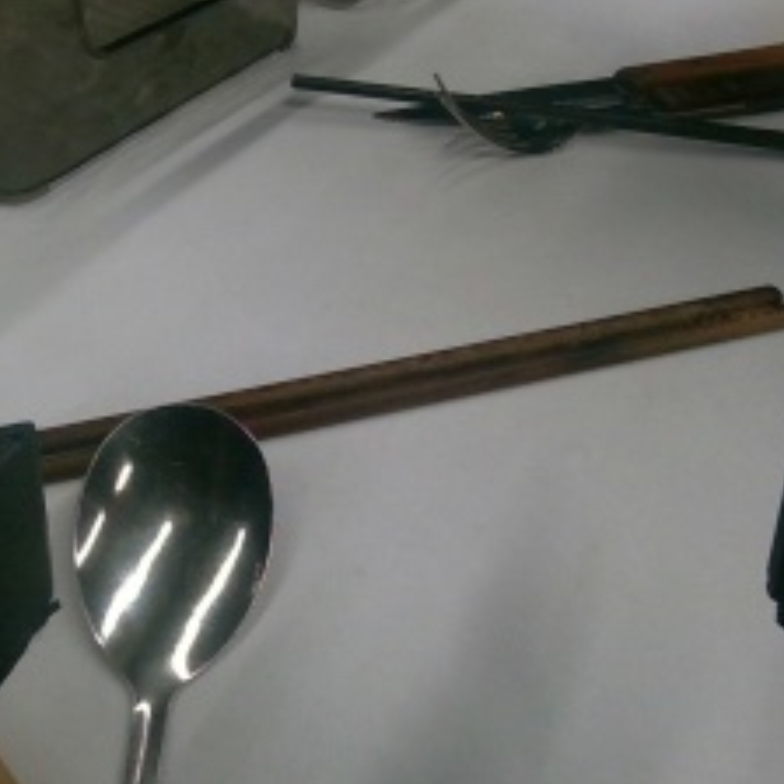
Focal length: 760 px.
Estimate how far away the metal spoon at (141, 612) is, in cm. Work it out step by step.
Real span ≈ 2.8 cm
Edge pixels: (85, 612), (246, 612)
Span in pixels = 246 - 85 = 161 px
Distance = focal length · real span / span in pixels = 760 · 2.8 / 161 = 13.2 cm
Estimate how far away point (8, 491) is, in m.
0.077
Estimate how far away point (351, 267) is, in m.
0.215
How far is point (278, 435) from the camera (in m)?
0.173
